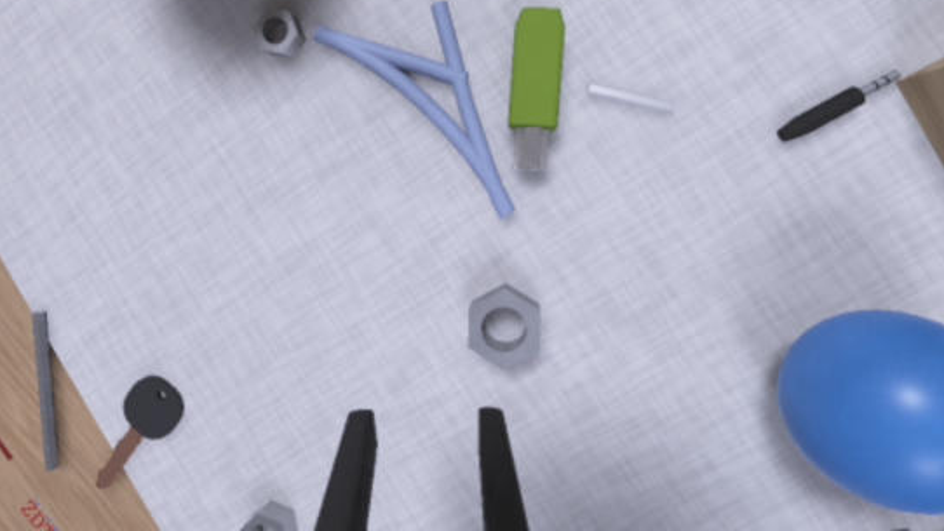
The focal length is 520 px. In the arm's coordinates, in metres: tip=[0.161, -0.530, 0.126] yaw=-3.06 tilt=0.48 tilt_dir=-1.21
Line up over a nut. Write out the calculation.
Nut: at (497, 347)
Going straight down, the gripper lands at: (468, 327)
Gap right in the image ≈ 0.012 m
Gap up in the image ≈ -0.005 m
Image right, in the arm's axes = (cos(yaw), sin(yaw)) = (cos(-3.06), sin(-3.06)) = (-0.997, -0.082)
Image up, in the arm's axes = (-sin(yaw), cos(yaw)) = (0.082, -0.997)
Move = gap right · image right + gap up · image up = 0.012 · (-0.997, -0.082) + (-0.005) · (0.082, -0.997) = (-0.012, 0.004) m
Target = tip + move = (0.161, -0.530) + (-0.012, 0.004) = (0.149, -0.526) m
Distance to move = √((-0.012)² + 0.004²) = 0.013 m
Lined up already (within 0.02 m)? 0.013 < 0.02, so yes
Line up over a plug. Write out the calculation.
Plug: at (535, 84)
Going straight down, the gripper lands at: (468, 327)
Gap right in the image ≈ 0.026 m
Gap up in the image ≈ 0.089 m
Image right, in the arm's axes = (cos(yaw), sin(yaw)) = (cos(-3.06), sin(-3.06)) = (-0.997, -0.082)
Image up, in the arm's axes = (-sin(yaw), cos(yaw)) = (0.082, -0.997)
Move = gap right · image right + gap up · image up = 0.026 · (-0.997, -0.082) + 0.089 · (0.082, -0.997) = (-0.019, -0.091) m
Target = tip + move = (0.161, -0.530) + (-0.019, -0.091) = (0.142, -0.621) m
Distance to move = √((-0.019)² + (-0.091)²) = 0.093 m
Lined up already (within 0.02 m)? 0.093 ≥ 0.02, so no
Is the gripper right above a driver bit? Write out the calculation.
Driver bit: at (46, 390)
Going straight down, the gripper lands at: (468, 327)
Gap right in the image ≈ -0.186 m
Gap up in the image ≈ -0.030 m
Image right, in the arm's axes = (cos(yaw), sin(yaw)) = (cos(-3.06), sin(-3.06)) = (-0.997, -0.082)
Image up, in the arm's axes = (-sin(yaw), cos(yaw)) = (0.082, -0.997)
Move = gap right · image right + gap up · image up = -0.186 · (-0.997, -0.082) + (-0.030) · (0.082, -0.997) = (0.183, 0.045) m
Target = tip + move = (0.161, -0.530) + (0.183, 0.045) = (0.344, -0.485) m
Distance to move = √(0.183² + 0.045²) = 0.188 m
Lined up (within 0.02 m)? 0.188 ≥ 0.02, so no
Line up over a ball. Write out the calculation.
Ball: at (896, 410)
Going straight down, the gripper lands at: (468, 327)
Gap right in the image ≈ 0.116 m
Gap up in the image ≈ -0.006 m
Image right, in the arm's axes = (cos(yaw), sin(yaw)) = (cos(-3.06), sin(-3.06)) = (-0.997, -0.082)
Image up, in the arm's axes = (-sin(yaw), cos(yaw)) = (0.082, -0.997)
Move = gap right · image right + gap up · image up = 0.116 · (-0.997, -0.082) + (-0.006) · (0.082, -0.997) = (-0.116, -0.004) m
Target = tip + move = (0.161, -0.530) + (-0.116, -0.004) = (0.045, -0.534) m
Distance to move = √((-0.116)² + (-0.004)²) = 0.116 m
Lined up already (within 0.02 m)? 0.116 ≥ 0.02, so no
